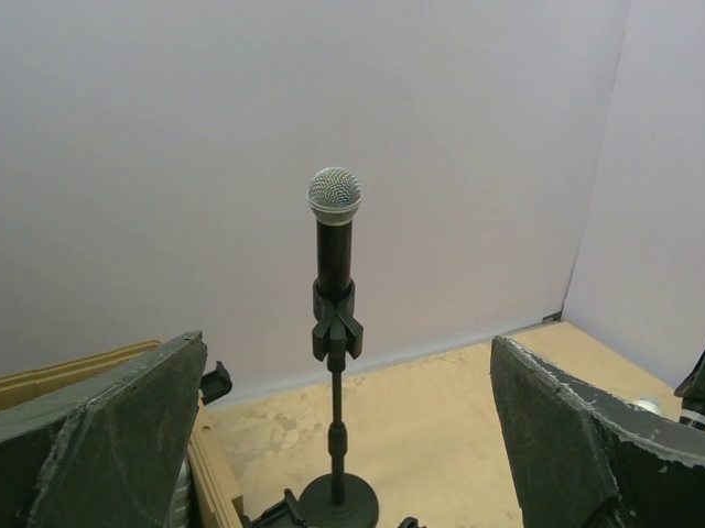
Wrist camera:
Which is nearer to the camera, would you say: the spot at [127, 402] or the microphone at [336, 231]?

the spot at [127, 402]

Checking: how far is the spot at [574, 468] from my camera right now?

8.5 centimetres

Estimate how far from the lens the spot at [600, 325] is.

103.3 centimetres

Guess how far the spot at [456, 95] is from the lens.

79.4 centimetres

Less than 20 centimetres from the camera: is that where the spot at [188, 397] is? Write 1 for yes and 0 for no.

1

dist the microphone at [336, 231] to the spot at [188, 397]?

33.1 centimetres

